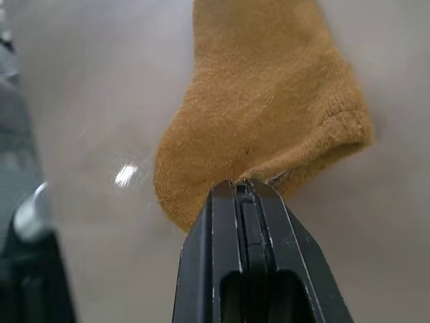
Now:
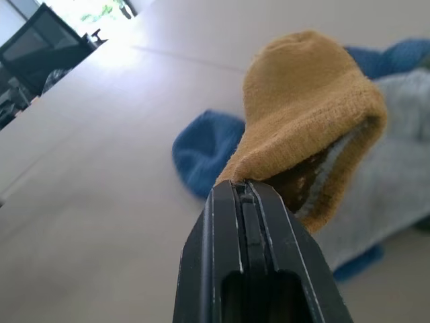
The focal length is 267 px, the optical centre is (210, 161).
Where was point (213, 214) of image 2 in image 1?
on the gripper
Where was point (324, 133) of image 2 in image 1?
moved
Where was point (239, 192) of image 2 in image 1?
on the gripper
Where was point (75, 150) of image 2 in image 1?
out of view
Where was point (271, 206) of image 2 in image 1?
on the gripper
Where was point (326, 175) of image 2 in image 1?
moved
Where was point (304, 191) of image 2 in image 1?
moved
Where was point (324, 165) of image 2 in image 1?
moved
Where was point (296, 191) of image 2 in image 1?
moved
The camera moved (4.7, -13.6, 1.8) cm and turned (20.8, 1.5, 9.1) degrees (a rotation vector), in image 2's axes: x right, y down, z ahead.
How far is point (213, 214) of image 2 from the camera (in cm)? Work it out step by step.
Same point in image 1: it moves with the camera, so can't triangulate
Estimated depth: about 6.9 cm
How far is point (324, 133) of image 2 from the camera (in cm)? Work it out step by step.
Same point in image 1: it moved, so can't triangulate
Estimated depth: about 8.6 cm
